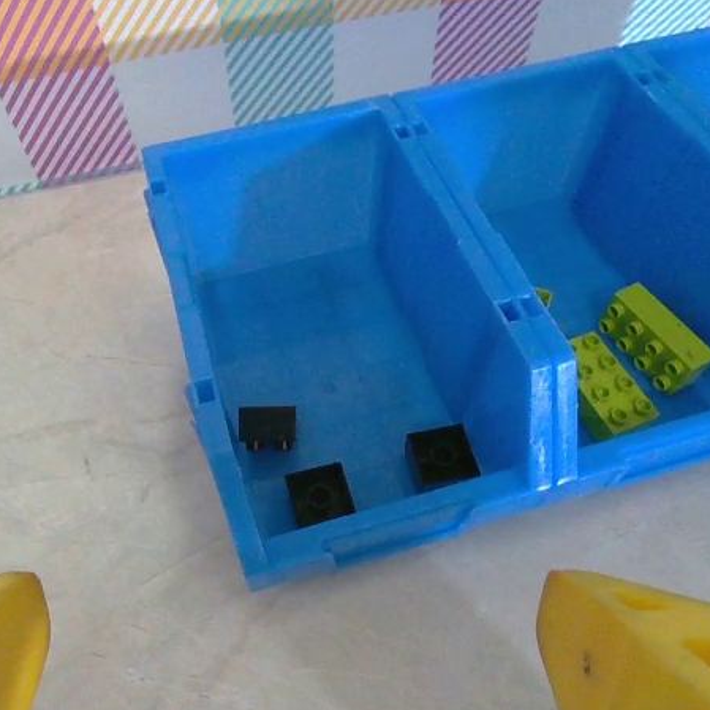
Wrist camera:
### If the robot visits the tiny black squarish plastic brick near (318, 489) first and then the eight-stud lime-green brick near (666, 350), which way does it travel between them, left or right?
Right

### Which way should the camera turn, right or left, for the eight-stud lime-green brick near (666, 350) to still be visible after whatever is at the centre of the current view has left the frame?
Right

